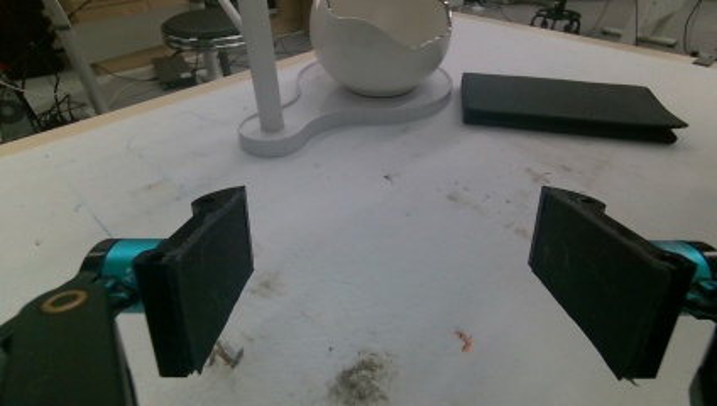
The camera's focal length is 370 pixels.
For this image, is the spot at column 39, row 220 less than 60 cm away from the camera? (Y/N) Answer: Y.
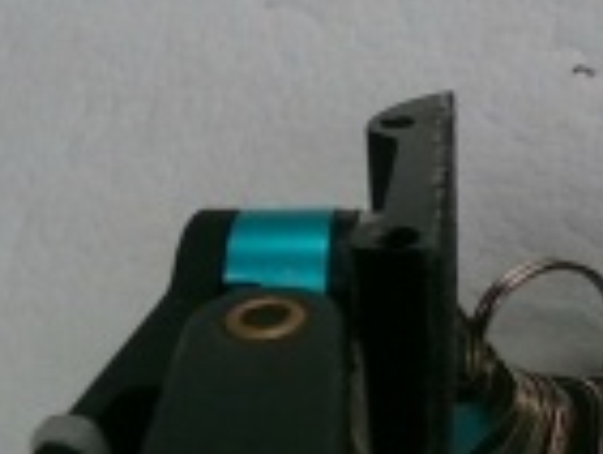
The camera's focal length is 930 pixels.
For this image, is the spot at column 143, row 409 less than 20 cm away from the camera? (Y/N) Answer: Y.
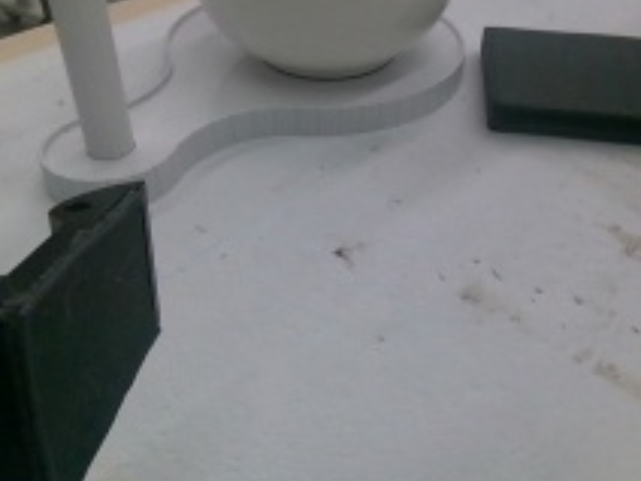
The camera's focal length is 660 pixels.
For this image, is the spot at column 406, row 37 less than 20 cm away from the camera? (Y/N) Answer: N.
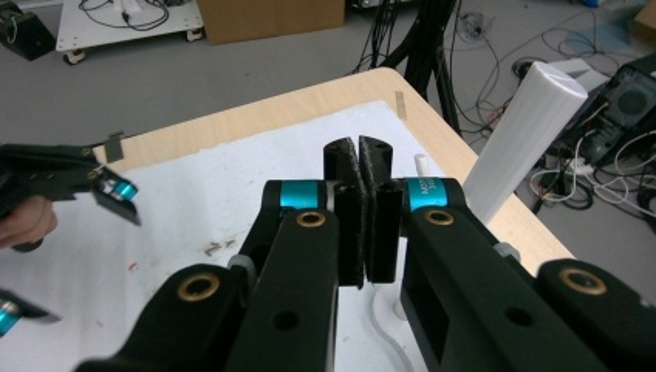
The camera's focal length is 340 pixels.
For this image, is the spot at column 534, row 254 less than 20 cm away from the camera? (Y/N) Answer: N.
